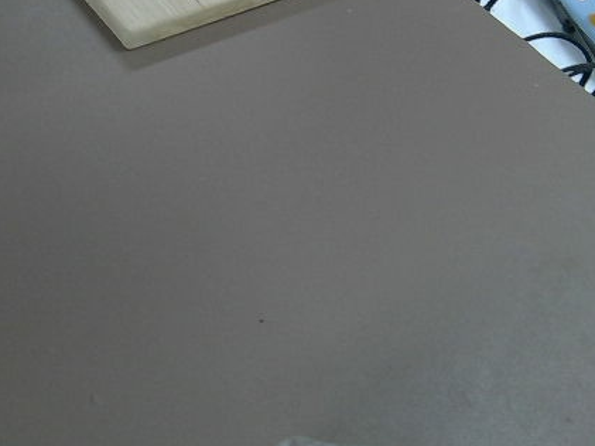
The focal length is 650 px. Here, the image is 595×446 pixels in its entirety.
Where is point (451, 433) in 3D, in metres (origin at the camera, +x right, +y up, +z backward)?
(0.079, -0.109, -0.343)

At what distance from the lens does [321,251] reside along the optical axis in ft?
1.29

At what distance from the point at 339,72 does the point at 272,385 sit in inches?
9.89

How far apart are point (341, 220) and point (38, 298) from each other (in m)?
0.18

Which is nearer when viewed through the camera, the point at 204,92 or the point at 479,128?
the point at 204,92

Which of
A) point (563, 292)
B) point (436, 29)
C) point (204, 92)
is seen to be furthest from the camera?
point (436, 29)

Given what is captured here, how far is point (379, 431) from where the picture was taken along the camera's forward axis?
0.34m

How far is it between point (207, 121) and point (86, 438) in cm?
21.7

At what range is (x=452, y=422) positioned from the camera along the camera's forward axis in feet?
1.14

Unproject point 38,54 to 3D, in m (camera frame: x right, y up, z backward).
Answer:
(-0.179, 0.116, -0.442)

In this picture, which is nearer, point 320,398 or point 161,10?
point 320,398

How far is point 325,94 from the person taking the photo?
473 millimetres

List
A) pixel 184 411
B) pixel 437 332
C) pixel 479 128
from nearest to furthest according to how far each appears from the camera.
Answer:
pixel 184 411 < pixel 437 332 < pixel 479 128

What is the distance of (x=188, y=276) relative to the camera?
366 millimetres

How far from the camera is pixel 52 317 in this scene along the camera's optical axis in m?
0.34

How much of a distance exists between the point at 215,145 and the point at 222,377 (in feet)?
0.52

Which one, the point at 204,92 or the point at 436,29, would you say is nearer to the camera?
the point at 204,92

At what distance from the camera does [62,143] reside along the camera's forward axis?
0.40 meters

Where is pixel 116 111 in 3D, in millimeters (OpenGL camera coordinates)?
(-120, 74, -426)

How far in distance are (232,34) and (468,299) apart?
0.26m

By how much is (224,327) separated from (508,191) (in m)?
0.22

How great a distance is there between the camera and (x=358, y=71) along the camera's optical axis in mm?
494

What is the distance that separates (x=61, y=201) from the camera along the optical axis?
1.238 ft
